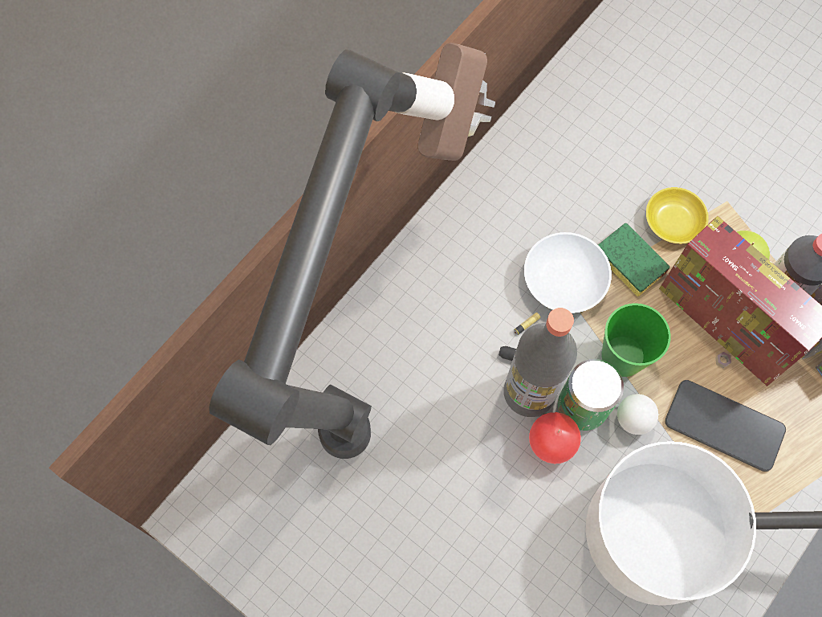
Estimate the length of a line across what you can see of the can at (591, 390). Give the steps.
True size ≈ 9.3 cm
Edges: (571, 418), (611, 364)
Apparent size = √((611 - 571)² + (418 - 364)²) = 67 px
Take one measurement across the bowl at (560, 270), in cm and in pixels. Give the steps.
True size ≈ 12.9 cm
Edges: (524, 265), (610, 279)
Apparent size = √((610 - 524)² + (279 - 265)²) = 87 px
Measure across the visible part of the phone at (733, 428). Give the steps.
True size ≈ 15.9 cm
Edges: (673, 401), (778, 449)
Apparent size = √((778 - 673)² + (449 - 401)²) = 115 px
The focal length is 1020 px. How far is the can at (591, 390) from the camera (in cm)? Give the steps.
Distance from the camera = focal length · true size / apparent size = 1020 · 9.3 / 67 = 141.6 cm
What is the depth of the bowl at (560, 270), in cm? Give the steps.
Distance from the camera = focal length · true size / apparent size = 1020 · 12.9 / 87 = 151.2 cm
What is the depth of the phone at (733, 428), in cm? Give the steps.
Distance from the camera = focal length · true size / apparent size = 1020 · 15.9 / 115 = 141.0 cm
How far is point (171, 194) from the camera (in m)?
2.467
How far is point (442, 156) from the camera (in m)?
1.229
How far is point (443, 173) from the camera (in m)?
1.749
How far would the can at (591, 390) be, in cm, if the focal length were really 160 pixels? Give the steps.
Distance from the camera = focal length · true size / apparent size = 160 · 9.3 / 67 = 22.2 cm
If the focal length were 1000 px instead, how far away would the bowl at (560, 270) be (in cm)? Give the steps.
Distance from the camera = focal length · true size / apparent size = 1000 · 12.9 / 87 = 148.3 cm
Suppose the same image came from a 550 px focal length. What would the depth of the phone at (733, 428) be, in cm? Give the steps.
Distance from the camera = focal length · true size / apparent size = 550 · 15.9 / 115 = 76.0 cm
